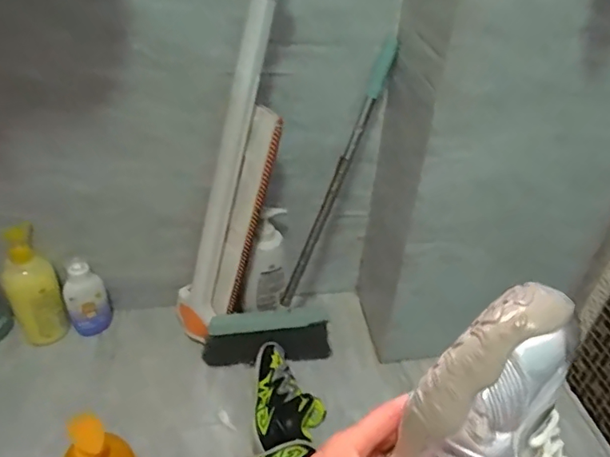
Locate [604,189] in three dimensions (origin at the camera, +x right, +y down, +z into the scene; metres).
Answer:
(0.492, -0.064, 0.801)

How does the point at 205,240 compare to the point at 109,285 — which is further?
the point at 109,285

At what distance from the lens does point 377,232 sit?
1.01 meters

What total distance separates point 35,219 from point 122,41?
0.39 metres

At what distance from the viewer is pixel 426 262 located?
2.768 feet

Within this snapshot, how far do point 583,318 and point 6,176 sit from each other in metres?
1.05

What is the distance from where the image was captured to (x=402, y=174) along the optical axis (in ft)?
2.75

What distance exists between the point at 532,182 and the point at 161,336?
753mm

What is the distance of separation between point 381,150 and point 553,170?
294 mm

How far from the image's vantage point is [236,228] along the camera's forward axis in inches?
34.95

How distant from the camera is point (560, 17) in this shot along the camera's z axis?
61.3cm

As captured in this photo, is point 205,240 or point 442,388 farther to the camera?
point 205,240

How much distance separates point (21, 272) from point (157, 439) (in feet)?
1.26

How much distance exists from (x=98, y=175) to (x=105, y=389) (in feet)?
1.27

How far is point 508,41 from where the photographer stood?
0.62 meters

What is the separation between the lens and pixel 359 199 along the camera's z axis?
1.00m

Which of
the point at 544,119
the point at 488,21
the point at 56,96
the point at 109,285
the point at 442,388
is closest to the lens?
the point at 442,388

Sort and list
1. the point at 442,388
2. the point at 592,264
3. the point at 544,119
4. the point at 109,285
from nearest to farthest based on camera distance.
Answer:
the point at 442,388
the point at 544,119
the point at 592,264
the point at 109,285

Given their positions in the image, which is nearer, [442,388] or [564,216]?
[442,388]

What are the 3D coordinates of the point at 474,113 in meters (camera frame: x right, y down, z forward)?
(0.236, -0.160, 0.682)

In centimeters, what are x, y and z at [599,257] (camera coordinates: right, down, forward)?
(52.5, 5.2, 86.9)

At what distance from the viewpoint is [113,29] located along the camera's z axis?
0.70 meters

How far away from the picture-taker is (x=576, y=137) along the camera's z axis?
29.06 inches
